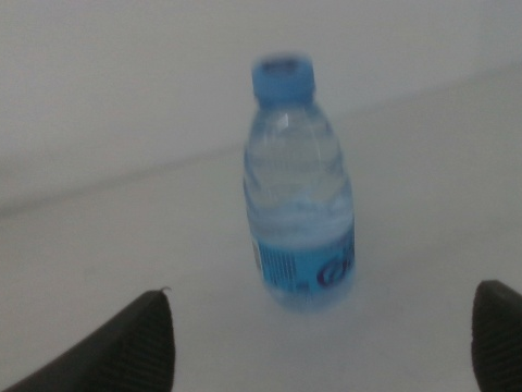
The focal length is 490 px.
**Question:** Is the gripper's aim off the bottle seen at (297, 196) by no more than 1.4 cm?
[A] Yes
[B] No
**Answer:** B

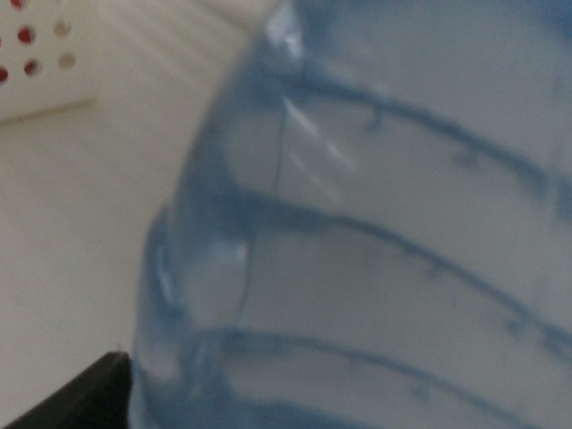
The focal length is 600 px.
**Question:** Is the gripper's aim off the bottle seen at (424, 238) by no more than 3 cm?
[A] No
[B] Yes
**Answer:** A

